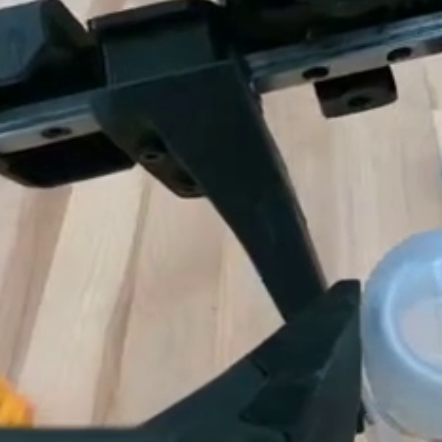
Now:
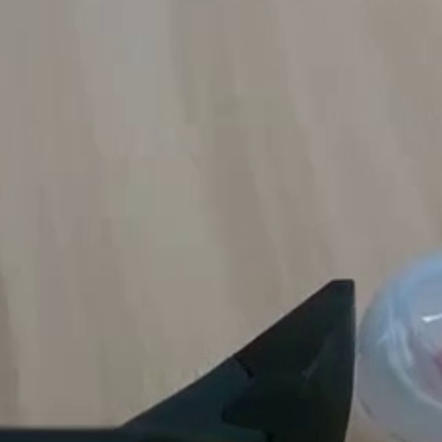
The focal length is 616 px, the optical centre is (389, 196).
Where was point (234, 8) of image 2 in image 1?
out of view
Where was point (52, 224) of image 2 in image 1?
out of view
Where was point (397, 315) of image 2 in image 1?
moved
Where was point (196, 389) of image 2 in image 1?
on the gripper
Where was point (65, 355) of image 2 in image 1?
out of view
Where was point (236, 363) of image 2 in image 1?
on the gripper
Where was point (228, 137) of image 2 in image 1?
out of view
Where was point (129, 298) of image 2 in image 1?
out of view
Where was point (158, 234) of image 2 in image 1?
out of view
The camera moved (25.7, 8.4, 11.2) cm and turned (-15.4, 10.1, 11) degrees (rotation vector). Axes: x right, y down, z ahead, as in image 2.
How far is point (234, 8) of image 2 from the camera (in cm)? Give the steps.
Same point in image 1: out of view, so can't triangulate
Depth ≈ 19.4 cm
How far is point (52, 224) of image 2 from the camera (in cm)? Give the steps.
Same point in image 1: out of view, so can't triangulate
Depth ≈ 15.8 cm
